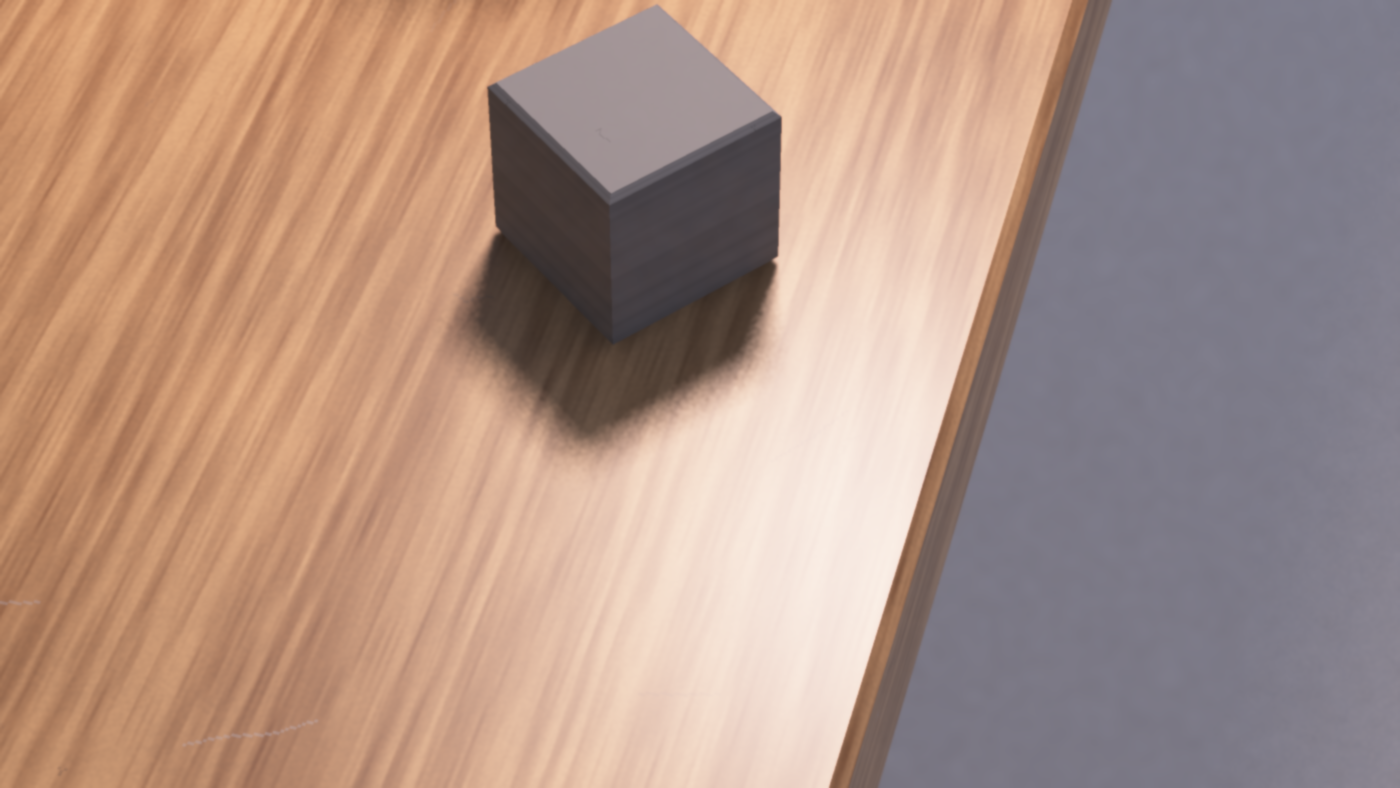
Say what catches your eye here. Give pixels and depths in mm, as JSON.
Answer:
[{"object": "cube", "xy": [635, 172], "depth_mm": 435}]

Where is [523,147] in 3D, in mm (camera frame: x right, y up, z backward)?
(-23, 32, -446)

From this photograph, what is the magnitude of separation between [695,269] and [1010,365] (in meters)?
1.041

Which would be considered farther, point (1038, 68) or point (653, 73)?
point (1038, 68)

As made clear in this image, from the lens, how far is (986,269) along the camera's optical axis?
0.462m

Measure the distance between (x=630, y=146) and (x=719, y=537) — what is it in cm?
5.2

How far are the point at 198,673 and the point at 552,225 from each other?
78 millimetres

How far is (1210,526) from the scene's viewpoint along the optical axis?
1.424 meters

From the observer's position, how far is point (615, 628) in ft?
1.380

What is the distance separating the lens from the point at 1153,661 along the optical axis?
1376mm

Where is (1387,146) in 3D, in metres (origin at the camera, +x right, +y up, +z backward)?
(0.316, 0.114, -1.578)

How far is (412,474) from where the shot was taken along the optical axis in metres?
0.437

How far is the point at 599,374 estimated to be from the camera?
0.449 m

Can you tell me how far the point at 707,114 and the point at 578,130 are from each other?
0.017m

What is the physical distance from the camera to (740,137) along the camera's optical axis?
441mm

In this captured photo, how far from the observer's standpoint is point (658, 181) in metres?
0.436

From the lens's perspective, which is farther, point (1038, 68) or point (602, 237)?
point (1038, 68)
